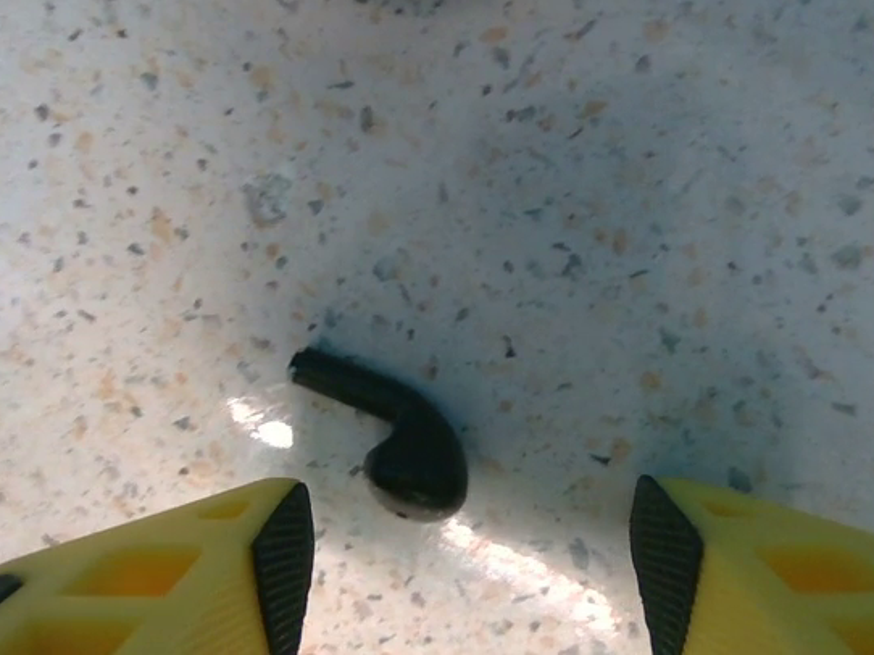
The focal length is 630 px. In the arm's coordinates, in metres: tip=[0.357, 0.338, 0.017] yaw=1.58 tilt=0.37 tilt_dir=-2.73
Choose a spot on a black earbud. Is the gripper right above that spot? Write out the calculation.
Black earbud: at (415, 470)
Going straight down, the gripper lands at: (471, 507)
Error right in the picture ≈ -0.008 m
Error up in the picture ≈ 0.006 m
Picture right, in the arm's axes = (cos(yaw), sin(yaw)) = (cos(1.58), sin(1.58)) = (-0.009, 1.000)
Picture up, in the arm's axes = (-sin(yaw), cos(yaw)) = (-1.000, -0.009)
Move = error right × picture right + error up × picture up = -0.008 × (-0.009, 1.000) + 0.006 × (-1.000, -0.009) = (-0.006, -0.008) m
Goal = tip + move = (0.357, 0.338) + (-0.006, -0.008) = (0.351, 0.330) m
Distance to move = √((-0.006)² + (-0.008)²) = 0.010 m
Lined up (within 0.02 m)? 0.010 < 0.02, so yes
